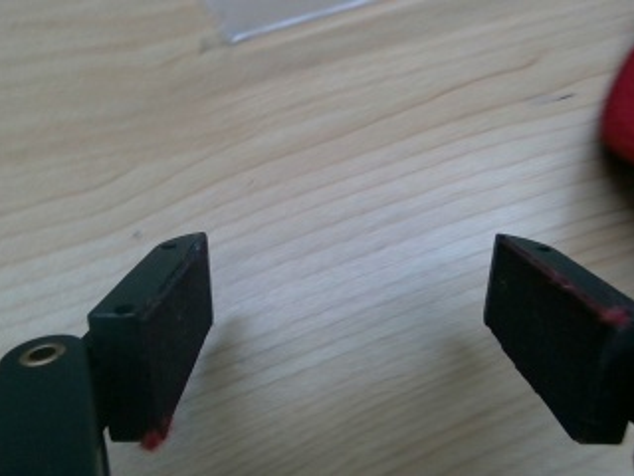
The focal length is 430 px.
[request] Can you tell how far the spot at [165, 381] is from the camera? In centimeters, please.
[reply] Approx. 7.6 cm
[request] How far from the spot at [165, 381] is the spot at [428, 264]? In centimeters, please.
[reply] Approx. 11.8 cm
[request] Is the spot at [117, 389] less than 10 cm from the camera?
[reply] Yep
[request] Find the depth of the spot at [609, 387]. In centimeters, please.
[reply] Approx. 7.2 cm
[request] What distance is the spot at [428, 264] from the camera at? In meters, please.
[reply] Approx. 0.170 m
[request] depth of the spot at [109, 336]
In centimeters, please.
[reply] Approx. 6.7 cm
